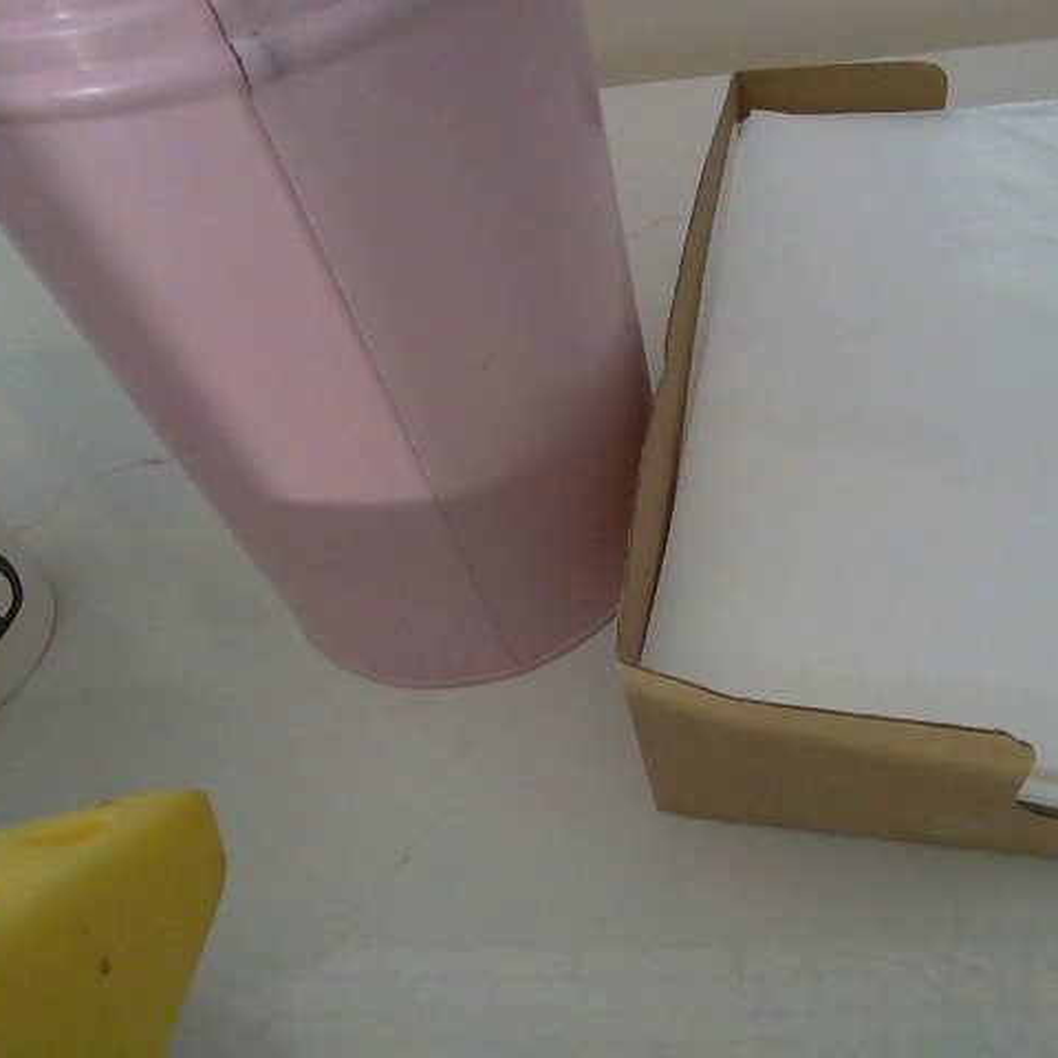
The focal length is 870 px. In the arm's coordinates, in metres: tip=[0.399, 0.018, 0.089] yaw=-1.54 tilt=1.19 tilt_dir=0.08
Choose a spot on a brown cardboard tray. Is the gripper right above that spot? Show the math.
Brown cardboard tray: pixel (818, 761)
Where the gripper would land: (701, 1003)
Offset right in the image ≈ 0.023 m
Offset up in the image ≈ 0.026 m
Image right, in the arm's axes = (cos(yaw), sin(yaw)) = (cos(-1.54), sin(-1.54)) = (0.031, -1.000)
Image up, in the arm's axes = (-sin(yaw), cos(yaw)) = (1.000, 0.031)
Move = offset right × image right + offset up × image up = 0.023 × (0.031, -1.000) + 0.026 × (1.000, 0.031) = (0.027, -0.022) m
Goal = tip + move = (0.399, 0.018) + (0.027, -0.022) = (0.426, -0.004) m
Distance to move = √(0.027² + (-0.022)²) = 0.035 m
Lined up (within 0.02 m)? 0.035 ≥ 0.02, so no
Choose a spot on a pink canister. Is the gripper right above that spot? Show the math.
Pink canister: pixel (380, 331)
Where the gripper would land: (701, 1003)
Offset right in the image ≈ -0.037 m
Offset up in the image ≈ 0.068 m
Image right, in the arm's axes = (cos(yaw), sin(yaw)) = (cos(-1.54), sin(-1.54)) = (0.031, -1.000)
Image up, in the arm's axes = (-sin(yaw), cos(yaw)) = (1.000, 0.031)
Move = offset right × image right + offset up × image up = -0.037 × (0.031, -1.000) + 0.068 × (1.000, 0.031) = (0.067, 0.039) m
Goal = tip + move = (0.399, 0.018) + (0.067, 0.039) = (0.466, 0.057) m
Distance to move = √(0.067² + 0.039²) = 0.078 m
Lined up (within 0.02 m)? 0.078 ≥ 0.02, so no
